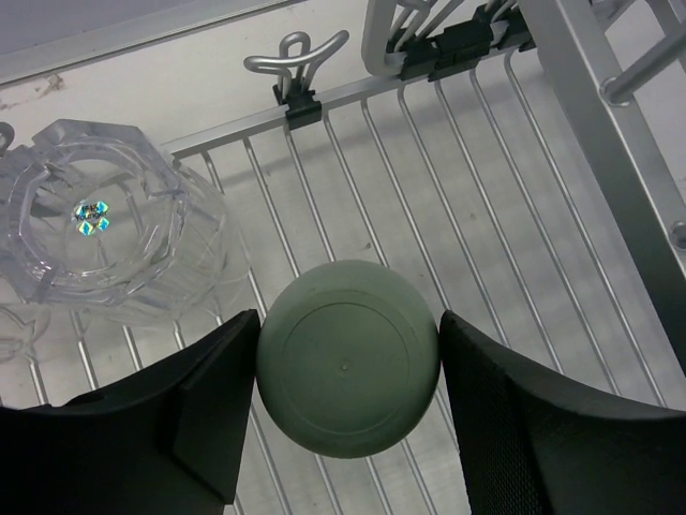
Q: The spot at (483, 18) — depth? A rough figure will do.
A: Somewhere near 218 mm.
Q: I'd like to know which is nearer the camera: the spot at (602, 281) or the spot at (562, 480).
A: Pretty sure it's the spot at (562, 480).
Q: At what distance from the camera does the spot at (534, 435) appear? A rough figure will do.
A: The spot at (534, 435) sits about 71 mm away.
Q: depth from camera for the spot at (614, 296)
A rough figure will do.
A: The depth is 290 mm.
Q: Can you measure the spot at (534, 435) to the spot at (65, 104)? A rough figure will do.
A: I'd say 339 mm.
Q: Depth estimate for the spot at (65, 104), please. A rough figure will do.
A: 283 mm or so.
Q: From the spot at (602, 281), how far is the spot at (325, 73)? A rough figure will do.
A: Approximately 245 mm.
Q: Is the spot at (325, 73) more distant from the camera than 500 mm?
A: No
